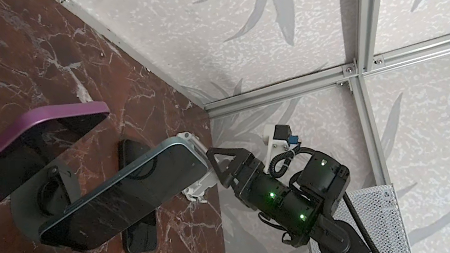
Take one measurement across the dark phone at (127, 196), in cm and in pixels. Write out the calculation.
True span ≈ 15.0 cm
Edge pixels: (58, 245), (196, 149)
Apparent span = √((196 − 58)² + (245 − 149)²) = 168 px
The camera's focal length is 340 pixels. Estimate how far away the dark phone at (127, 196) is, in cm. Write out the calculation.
Distance from the camera = focal length × true span ÷ apparent span = 340 × 15.0 ÷ 168 = 30.4 cm
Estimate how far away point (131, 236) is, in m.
0.449
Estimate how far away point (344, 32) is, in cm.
67.8
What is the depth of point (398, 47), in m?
0.759
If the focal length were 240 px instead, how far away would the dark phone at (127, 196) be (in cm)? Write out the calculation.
Distance from the camera = focal length × true span ÷ apparent span = 240 × 15.0 ÷ 168 = 21.4 cm
